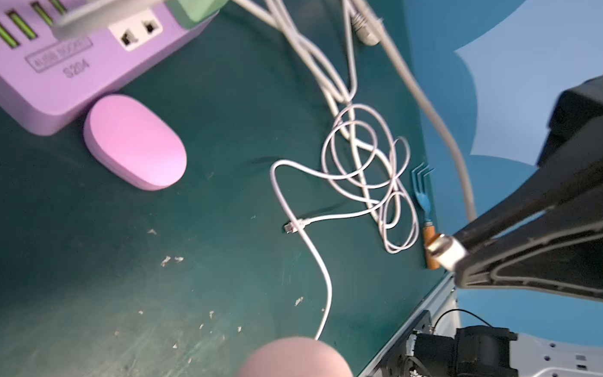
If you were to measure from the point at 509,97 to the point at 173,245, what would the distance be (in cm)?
66.5

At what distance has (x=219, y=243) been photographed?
23.1 cm

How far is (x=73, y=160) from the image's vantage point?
16.8 centimetres

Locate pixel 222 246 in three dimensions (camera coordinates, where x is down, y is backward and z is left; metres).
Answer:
(0.046, -0.233, 0.065)

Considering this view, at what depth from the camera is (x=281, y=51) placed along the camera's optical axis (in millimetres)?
327

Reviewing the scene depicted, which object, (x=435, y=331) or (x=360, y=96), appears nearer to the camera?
(x=360, y=96)

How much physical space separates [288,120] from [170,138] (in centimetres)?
15.1

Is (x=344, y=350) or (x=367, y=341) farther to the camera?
(x=367, y=341)

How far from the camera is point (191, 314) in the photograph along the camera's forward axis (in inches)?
8.04

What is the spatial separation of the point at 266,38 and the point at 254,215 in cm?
17.3

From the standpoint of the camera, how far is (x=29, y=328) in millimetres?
139

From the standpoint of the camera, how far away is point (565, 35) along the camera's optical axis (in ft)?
1.80

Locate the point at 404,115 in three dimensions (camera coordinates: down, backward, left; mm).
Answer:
(-129, -589, -200)

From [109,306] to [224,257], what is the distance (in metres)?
0.09

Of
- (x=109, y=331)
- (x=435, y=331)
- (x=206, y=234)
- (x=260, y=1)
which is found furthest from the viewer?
(x=435, y=331)

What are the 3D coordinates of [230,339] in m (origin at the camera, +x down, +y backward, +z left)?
(0.116, -0.224, 0.059)

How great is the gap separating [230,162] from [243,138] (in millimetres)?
28

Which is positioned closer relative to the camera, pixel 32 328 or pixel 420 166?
pixel 32 328

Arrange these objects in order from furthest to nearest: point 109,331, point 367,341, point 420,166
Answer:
point 420,166 → point 367,341 → point 109,331

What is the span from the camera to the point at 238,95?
0.891ft

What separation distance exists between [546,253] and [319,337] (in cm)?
23.1

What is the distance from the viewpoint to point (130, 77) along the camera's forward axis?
192mm

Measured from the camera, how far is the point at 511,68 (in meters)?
0.59
